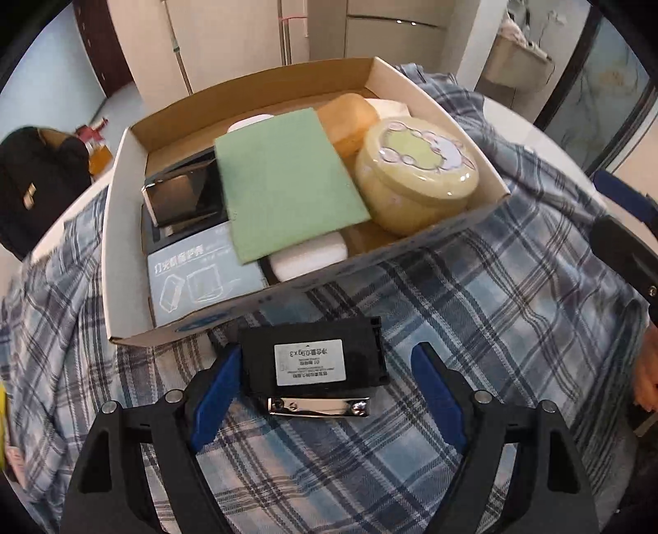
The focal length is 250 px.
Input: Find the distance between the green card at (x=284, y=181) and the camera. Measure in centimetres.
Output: 13.1 centimetres
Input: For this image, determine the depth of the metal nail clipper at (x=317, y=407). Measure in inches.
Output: 4.4 inches
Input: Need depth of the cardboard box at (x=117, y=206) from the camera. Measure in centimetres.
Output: 11.8 centimetres
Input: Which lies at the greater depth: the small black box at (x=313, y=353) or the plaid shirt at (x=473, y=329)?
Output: The plaid shirt
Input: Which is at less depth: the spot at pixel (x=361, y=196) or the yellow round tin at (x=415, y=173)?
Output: The yellow round tin at (x=415, y=173)
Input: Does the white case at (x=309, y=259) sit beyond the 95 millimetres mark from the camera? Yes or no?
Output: Yes
